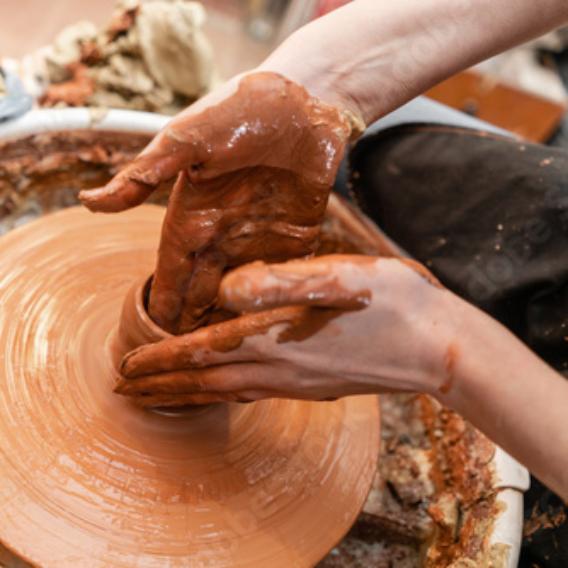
In this image, the depth of the clay cylinder is roughly 438 mm.
